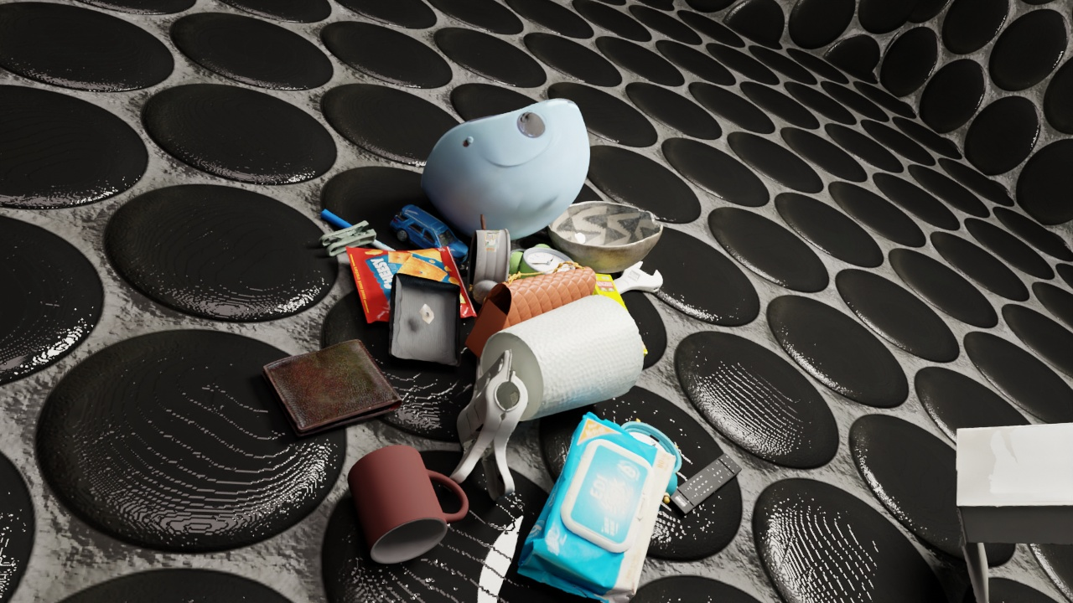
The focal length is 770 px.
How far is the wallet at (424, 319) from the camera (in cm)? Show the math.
Edges: (423, 277), (423, 361)
Actual size across the line of sight ≈ 10.3 cm
Apparent size = 361 - 277 = 84 px
Distance from the camera = focal length · actual size / apparent size = 770 · 10.3 / 84 = 94.4 cm
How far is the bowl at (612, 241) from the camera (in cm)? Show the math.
Edges: (547, 227), (654, 246)
Actual size across the line of sight ≈ 17.1 cm
Apparent size = √((654 - 547)² + (246 - 227)²) = 109 px
Distance from the camera = focal length · actual size / apparent size = 770 · 17.1 / 109 = 120.8 cm
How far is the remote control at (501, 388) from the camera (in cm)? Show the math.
Edges: (505, 351), (505, 412)
Actual size across the line of sight ≈ 7.5 cm
Apparent size = 412 - 351 = 61 px
Distance from the camera = focal length · actual size / apparent size = 770 · 7.5 / 61 = 94.7 cm
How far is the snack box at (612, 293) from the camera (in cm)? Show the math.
Edges: (602, 274), (643, 354)
Actual size across the line of sight ≈ 13.1 cm
Apparent size = √((643 - 602)² + (354 - 274)²) = 90 px
Distance from the camera = focal length · actual size / apparent size = 770 · 13.1 / 90 = 112.1 cm
